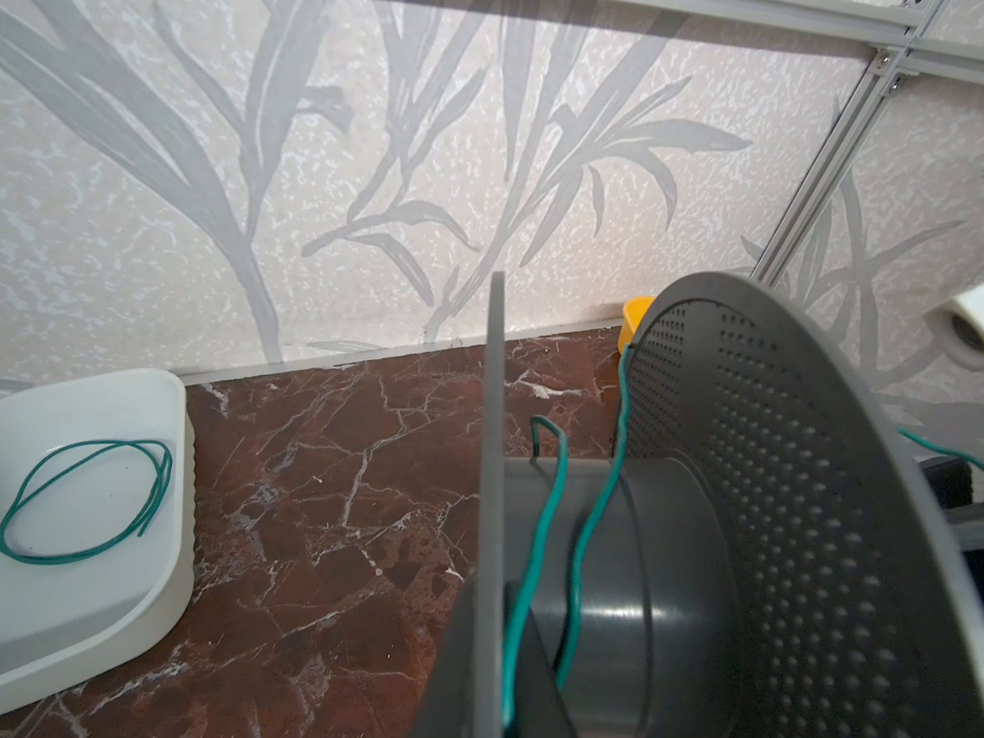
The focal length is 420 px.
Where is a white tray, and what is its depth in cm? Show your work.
Location: (11, 630)
Endpoints: (48, 385), (48, 695)
Span in pixels = 695 - 385 = 310 px
Actual span: about 24.4 cm
Depth = focal length * actual span / span in pixels = 420 * 24.4 / 310 = 33.1 cm
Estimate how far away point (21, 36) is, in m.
0.308
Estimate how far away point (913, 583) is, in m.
0.061
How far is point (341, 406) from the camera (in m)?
0.487
